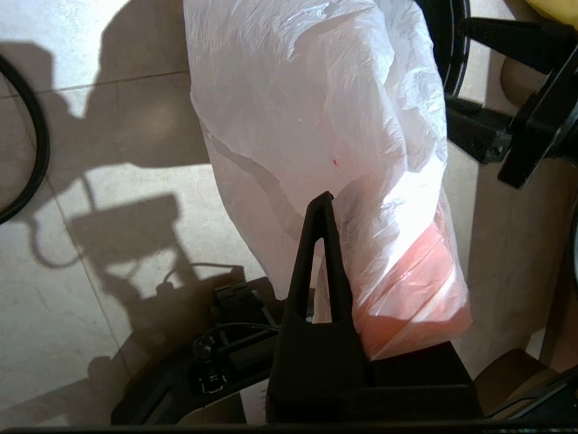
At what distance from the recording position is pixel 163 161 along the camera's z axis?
564mm

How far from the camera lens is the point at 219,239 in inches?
25.11

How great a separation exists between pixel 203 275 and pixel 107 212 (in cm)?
17.8

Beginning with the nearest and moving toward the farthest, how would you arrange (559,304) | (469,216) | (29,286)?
(29,286)
(469,216)
(559,304)

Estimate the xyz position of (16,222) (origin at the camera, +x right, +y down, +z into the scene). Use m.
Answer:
(-0.353, 0.008, 0.523)

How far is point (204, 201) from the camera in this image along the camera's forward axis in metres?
0.605

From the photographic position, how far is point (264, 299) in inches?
27.01

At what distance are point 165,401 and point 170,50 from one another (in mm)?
436

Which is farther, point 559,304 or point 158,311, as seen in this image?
point 559,304

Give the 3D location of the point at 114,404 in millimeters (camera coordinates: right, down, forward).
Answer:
(-295, 316, 670)

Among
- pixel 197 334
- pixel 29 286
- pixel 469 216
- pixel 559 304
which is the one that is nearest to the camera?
pixel 29 286

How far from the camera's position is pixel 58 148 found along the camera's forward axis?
510mm

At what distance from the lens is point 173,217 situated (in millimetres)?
597

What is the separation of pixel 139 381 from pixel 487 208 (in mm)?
797

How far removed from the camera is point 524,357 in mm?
1100

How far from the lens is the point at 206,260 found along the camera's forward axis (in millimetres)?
644

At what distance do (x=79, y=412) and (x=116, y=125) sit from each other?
18.55 inches

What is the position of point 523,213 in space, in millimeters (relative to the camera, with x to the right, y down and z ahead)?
(574, -8, 935)

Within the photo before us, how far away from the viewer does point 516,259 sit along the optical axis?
3.238ft

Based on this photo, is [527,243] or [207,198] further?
[527,243]

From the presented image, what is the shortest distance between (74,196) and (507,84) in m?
0.746

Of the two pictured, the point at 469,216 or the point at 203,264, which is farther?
the point at 469,216

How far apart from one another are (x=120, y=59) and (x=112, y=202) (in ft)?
0.618
